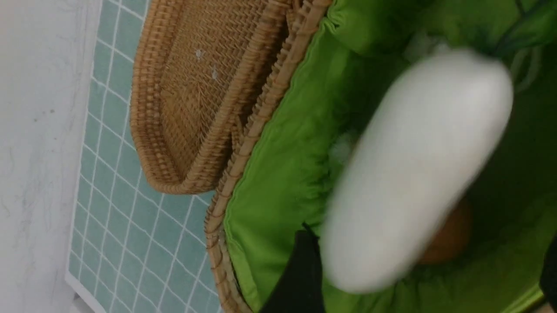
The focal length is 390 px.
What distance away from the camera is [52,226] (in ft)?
1.851

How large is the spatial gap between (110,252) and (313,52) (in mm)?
465

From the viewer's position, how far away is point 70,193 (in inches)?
21.87

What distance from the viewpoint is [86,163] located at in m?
0.525

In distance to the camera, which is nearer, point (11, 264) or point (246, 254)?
point (246, 254)

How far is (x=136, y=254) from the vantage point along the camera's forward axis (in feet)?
1.642

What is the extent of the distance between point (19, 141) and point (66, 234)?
0.190 meters

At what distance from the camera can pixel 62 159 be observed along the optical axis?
517 mm

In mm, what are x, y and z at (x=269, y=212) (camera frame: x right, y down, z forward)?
(-8, 31, 239)

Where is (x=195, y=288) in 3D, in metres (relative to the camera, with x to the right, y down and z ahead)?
(-0.097, 0.145, 0.446)

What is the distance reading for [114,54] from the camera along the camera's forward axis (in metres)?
0.443

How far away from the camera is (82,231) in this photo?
568 millimetres

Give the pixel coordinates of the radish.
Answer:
(414, 173)

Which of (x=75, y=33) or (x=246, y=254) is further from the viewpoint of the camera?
(x=75, y=33)

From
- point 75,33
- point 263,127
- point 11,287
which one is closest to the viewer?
point 263,127

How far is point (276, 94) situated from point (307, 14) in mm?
41

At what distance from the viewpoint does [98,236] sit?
54.5 centimetres
